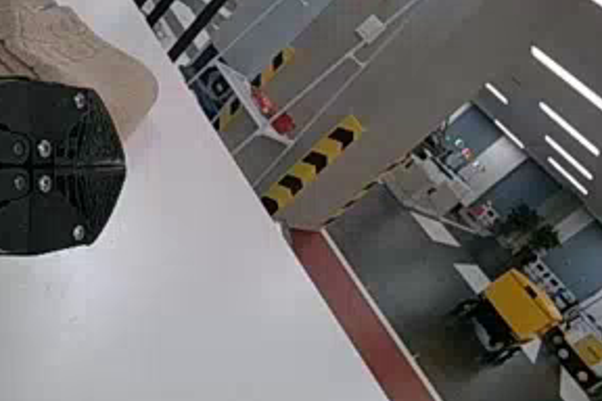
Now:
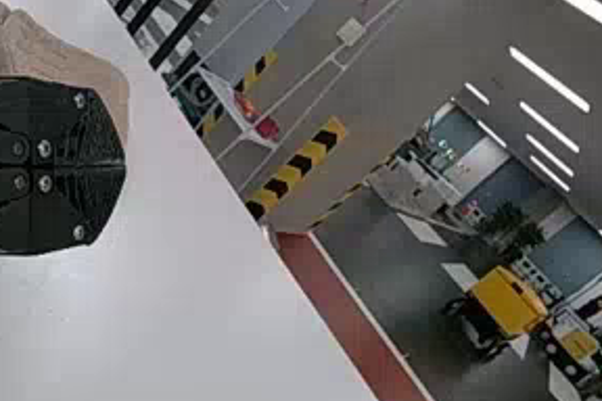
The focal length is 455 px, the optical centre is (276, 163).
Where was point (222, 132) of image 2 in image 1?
[238, 126]
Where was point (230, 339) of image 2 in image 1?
[251, 347]
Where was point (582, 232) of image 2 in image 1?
[598, 236]
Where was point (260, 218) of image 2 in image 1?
[274, 214]
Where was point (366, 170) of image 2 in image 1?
[382, 168]
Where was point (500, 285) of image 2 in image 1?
[513, 288]
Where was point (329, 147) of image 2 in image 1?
[345, 144]
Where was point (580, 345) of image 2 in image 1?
[593, 351]
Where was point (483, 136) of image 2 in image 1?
[500, 136]
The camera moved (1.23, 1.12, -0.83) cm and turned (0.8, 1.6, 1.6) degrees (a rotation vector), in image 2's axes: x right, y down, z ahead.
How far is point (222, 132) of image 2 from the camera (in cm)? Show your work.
Match in image 1: (238, 126)
Lens distortion: small
Without the rotation = (238, 126) rotated by (-0.8, -1.6, -1.6) degrees = (224, 134)
Disparity in x = 224 - 222 = 2 px, too small to triangulate
Depth ~ 272.9 cm
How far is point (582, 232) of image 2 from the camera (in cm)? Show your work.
Match in image 1: (598, 236)
Lens distortion: small
Without the rotation = (598, 236) rotated by (-0.8, -1.6, -1.6) degrees = (582, 232)
Disparity in x = 582 - 582 = 0 px, too small to triangulate
Depth ~ 1071.5 cm
